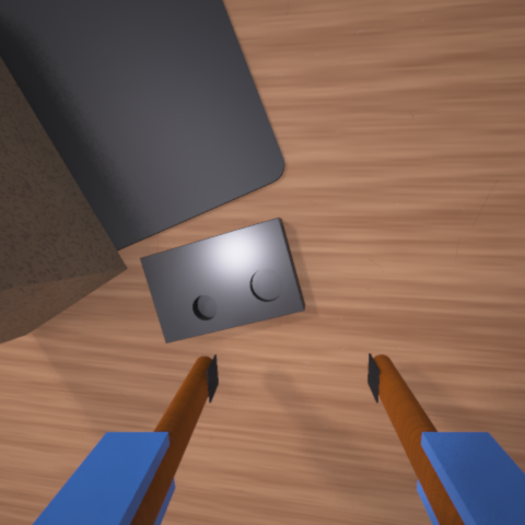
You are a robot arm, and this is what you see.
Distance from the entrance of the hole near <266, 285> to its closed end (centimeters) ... 0.6 centimetres
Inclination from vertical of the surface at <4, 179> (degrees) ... 0°
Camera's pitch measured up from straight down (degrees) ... 13°
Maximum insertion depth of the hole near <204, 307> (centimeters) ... 0.7 centimetres
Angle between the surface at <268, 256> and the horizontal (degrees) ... 0°
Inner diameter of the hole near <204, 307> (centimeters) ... 1.6 centimetres
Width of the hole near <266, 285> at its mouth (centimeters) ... 2.0 centimetres
